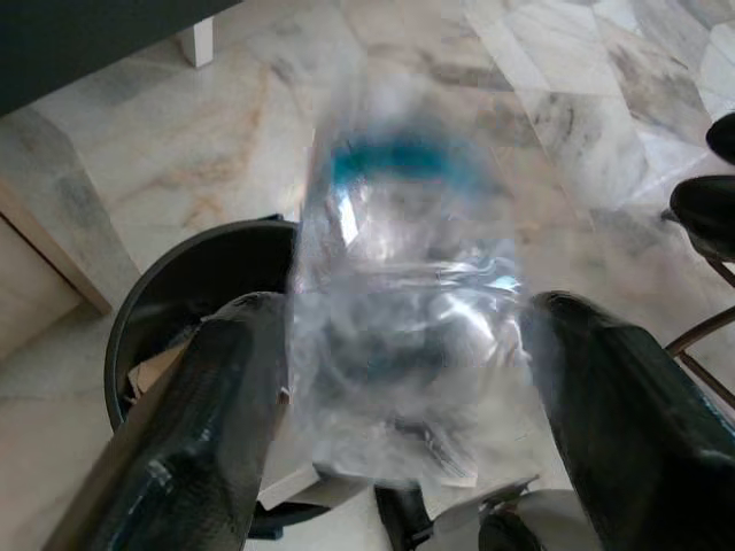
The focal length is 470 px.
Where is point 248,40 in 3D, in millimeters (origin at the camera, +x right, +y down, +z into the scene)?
(-232, -437, 867)

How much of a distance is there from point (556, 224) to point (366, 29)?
0.55 metres

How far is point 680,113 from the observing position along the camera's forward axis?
46.52 inches

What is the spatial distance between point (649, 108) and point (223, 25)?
1.00m

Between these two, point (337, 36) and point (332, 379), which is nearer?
point (332, 379)

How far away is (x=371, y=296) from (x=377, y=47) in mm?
964

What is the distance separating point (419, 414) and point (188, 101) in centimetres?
84.5

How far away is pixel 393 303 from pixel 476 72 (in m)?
1.04

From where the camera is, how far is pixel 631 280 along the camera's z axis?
950 millimetres

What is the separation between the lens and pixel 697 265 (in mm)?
1030

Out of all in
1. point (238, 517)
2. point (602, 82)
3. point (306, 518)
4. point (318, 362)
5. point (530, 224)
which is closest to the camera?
point (238, 517)

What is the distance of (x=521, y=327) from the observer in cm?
9.9

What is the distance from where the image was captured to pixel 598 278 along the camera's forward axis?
925 millimetres

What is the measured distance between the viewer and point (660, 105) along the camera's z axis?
3.822 ft

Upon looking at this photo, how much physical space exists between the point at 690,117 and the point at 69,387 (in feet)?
4.79

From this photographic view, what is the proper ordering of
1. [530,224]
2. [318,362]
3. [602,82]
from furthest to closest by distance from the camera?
[602,82] → [530,224] → [318,362]

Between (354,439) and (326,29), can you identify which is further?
(326,29)

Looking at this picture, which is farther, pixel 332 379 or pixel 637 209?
pixel 637 209

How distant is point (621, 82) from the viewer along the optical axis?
114.8 centimetres

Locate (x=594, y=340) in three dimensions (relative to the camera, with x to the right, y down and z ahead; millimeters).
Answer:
(35, 11, 74)

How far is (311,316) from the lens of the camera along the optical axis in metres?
0.10

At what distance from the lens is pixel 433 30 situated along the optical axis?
100.9cm

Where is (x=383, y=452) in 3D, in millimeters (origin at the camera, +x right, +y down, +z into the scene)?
(2, 42, 109)
